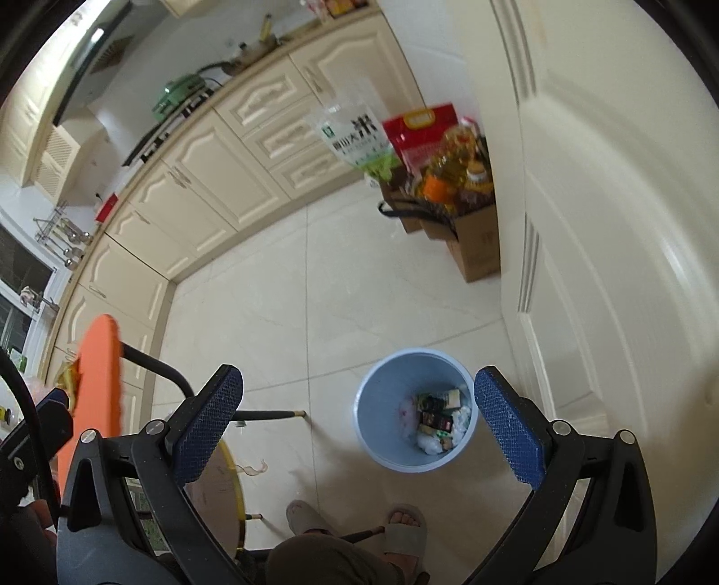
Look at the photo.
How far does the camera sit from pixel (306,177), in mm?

I'd say 1320 millimeters.

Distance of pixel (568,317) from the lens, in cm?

Around 25.8 centimeters.

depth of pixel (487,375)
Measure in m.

Its depth is about 0.098 meters.

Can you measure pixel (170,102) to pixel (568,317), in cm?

approx 165.1 centimeters

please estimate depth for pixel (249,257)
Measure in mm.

1521 millimeters, roughly.

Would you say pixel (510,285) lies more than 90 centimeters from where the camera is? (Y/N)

N

